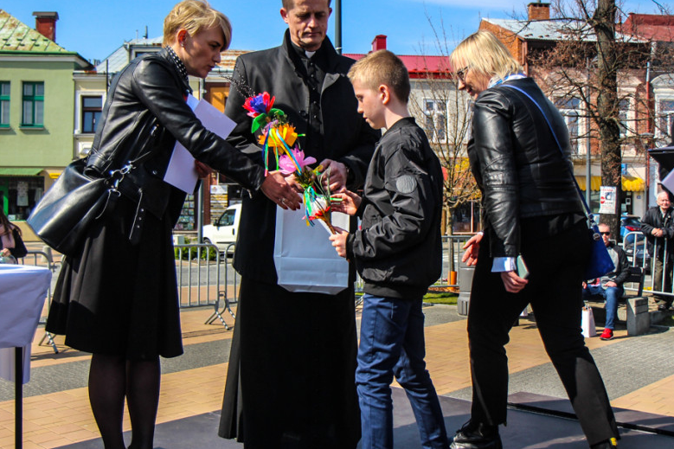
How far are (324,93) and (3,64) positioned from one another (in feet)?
112

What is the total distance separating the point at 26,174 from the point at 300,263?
33.3m

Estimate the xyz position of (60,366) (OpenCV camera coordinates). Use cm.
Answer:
(-275, 142, 698)

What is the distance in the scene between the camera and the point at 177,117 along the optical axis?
9.11 ft

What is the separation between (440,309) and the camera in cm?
1144

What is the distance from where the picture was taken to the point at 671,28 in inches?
1356

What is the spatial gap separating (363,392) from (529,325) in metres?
7.42

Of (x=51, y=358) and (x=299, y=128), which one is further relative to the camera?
(x=51, y=358)

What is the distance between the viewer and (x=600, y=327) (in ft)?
31.7

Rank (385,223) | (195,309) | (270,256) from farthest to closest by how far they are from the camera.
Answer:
1. (195,309)
2. (270,256)
3. (385,223)

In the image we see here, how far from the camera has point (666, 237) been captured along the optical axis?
9316 millimetres

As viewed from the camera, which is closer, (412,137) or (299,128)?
(412,137)

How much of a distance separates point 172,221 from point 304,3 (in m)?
1.16

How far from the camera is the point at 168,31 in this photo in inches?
117

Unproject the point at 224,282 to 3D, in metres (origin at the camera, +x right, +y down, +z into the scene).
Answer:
(-1.61, 0.83, 9.96)

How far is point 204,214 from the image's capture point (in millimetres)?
33557

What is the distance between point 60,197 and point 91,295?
405mm

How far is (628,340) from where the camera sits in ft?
28.4

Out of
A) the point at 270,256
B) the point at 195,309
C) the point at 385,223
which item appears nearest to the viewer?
the point at 385,223

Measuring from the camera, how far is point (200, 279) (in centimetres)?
993

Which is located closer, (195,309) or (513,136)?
(513,136)

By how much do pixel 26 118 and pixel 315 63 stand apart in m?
33.7

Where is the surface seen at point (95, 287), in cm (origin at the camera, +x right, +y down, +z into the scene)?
(-94, 25, 273)
